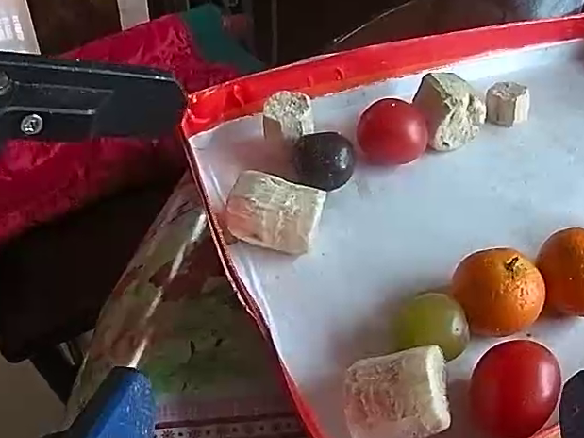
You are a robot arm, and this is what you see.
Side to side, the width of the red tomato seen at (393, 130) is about 33 millimeters.
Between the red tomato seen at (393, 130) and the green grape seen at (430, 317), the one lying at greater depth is the red tomato.
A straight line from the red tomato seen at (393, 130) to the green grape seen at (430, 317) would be 99 millimeters long.
